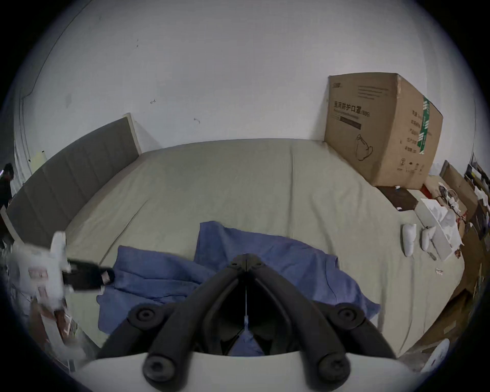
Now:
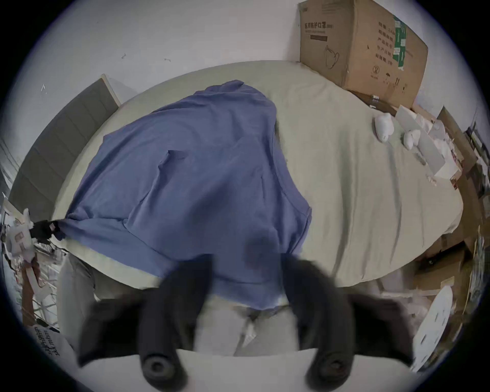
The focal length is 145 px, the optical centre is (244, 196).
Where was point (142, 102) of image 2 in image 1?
[168, 169]
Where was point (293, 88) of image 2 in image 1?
[338, 201]
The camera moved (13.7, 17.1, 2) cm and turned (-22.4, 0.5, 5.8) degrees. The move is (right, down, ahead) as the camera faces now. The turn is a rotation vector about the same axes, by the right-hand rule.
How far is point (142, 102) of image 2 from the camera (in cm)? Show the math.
In image 1: (168, 169)
Lens distortion: too large to triangulate
Depth ≈ 54.4 cm
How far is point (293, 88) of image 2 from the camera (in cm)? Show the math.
In image 1: (338, 201)
Lens distortion: too large to triangulate
Depth ≈ 36.2 cm
